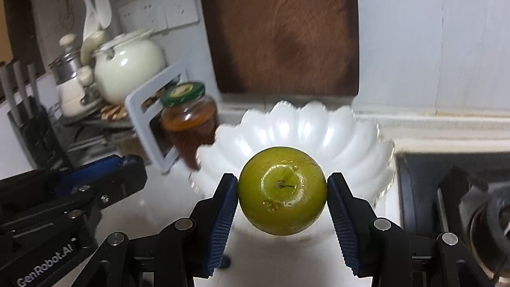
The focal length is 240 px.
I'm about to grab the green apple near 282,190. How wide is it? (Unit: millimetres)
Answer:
43 mm.
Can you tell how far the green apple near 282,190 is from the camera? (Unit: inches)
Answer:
4.2 in.
